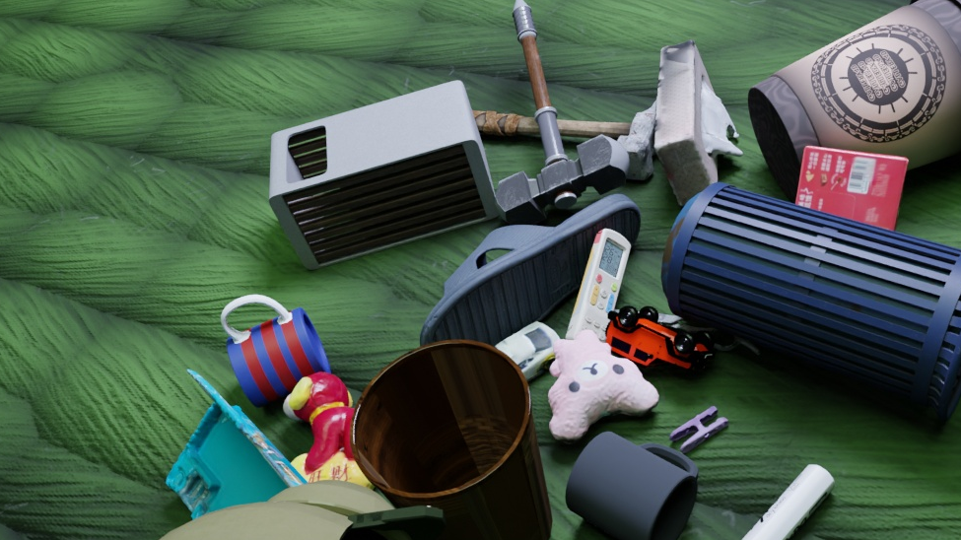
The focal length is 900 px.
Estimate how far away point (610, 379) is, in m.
0.78
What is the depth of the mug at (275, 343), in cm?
88.1
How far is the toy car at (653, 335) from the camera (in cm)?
81.7
